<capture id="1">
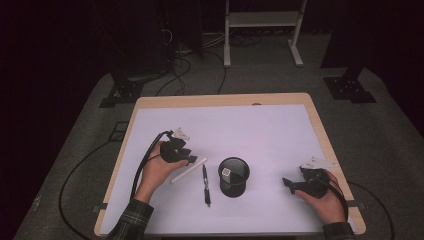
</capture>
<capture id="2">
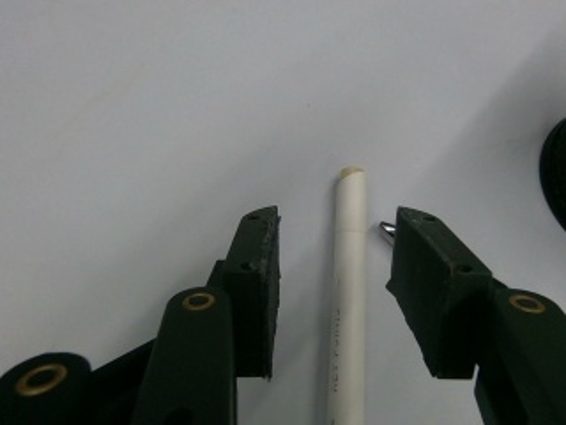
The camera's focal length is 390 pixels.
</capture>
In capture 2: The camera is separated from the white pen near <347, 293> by 0.15 metres.
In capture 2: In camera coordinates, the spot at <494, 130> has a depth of 0.18 metres.
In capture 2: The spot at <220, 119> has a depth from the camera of 0.18 metres.
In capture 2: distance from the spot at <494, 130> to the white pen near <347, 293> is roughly 0.11 metres
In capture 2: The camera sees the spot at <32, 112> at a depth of 0.18 metres.
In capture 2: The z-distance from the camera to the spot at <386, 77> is 0.19 metres.
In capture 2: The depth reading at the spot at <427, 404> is 0.14 metres.
